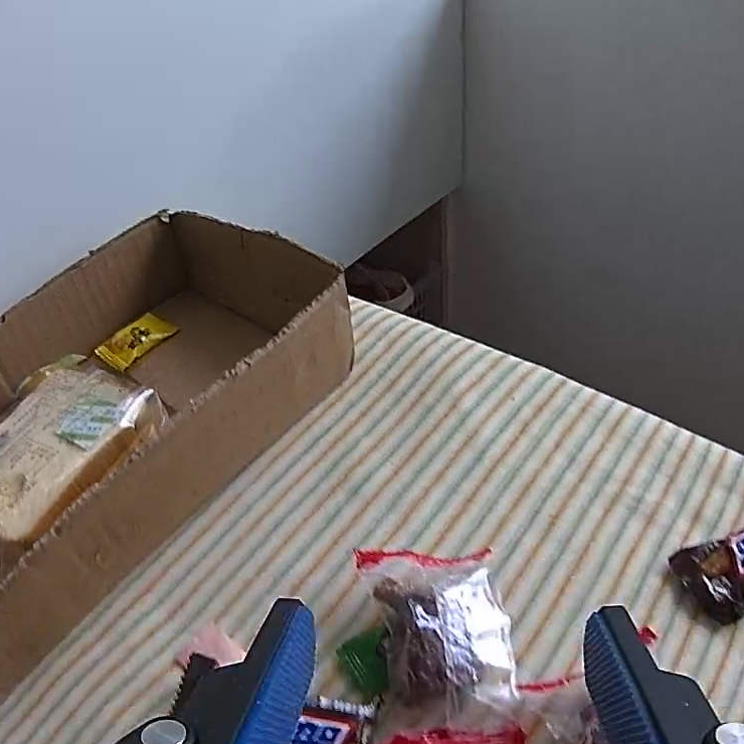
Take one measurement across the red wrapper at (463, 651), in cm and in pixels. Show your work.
Real size ≈ 4.6 cm
Edge pixels: (385, 660), (511, 647)
Apparent size = √((511 − 385)² + (660 − 647)²) = 127 px
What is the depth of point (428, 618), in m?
0.213
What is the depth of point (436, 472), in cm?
29.0
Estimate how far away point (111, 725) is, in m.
0.205
